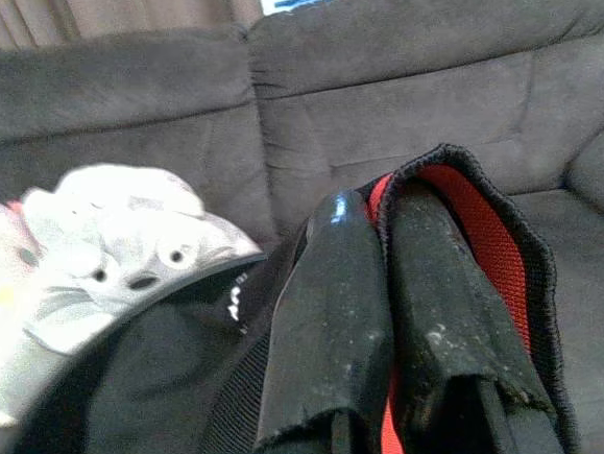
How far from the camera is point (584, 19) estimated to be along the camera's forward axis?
836 mm

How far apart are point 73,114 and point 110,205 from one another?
39.6cm

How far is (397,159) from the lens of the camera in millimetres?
879

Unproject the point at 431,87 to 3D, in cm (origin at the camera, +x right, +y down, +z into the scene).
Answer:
(27.5, -29.7, 87.9)

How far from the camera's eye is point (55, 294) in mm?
633

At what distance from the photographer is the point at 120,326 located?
325 mm

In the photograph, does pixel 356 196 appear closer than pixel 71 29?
Yes

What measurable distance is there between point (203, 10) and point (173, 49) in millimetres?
255

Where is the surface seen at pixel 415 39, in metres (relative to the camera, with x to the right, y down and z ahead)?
(0.238, -0.394, 0.866)

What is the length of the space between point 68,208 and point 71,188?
40mm

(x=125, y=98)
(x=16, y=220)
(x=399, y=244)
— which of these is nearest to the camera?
(x=399, y=244)

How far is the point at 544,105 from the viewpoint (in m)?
0.856

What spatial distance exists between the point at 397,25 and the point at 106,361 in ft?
2.743

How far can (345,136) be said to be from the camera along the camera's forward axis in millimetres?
898

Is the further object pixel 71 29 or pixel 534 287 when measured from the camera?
pixel 71 29

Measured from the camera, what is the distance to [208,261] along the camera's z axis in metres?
0.680

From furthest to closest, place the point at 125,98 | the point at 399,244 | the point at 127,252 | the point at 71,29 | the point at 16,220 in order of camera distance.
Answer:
the point at 71,29, the point at 125,98, the point at 16,220, the point at 127,252, the point at 399,244

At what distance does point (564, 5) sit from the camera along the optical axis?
82.8 cm

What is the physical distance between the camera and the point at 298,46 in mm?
905

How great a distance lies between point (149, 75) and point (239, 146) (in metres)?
0.247

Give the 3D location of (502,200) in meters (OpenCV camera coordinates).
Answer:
(0.038, -0.005, 0.078)

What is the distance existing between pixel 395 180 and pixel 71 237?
2.239ft

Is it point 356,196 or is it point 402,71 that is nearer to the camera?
point 356,196
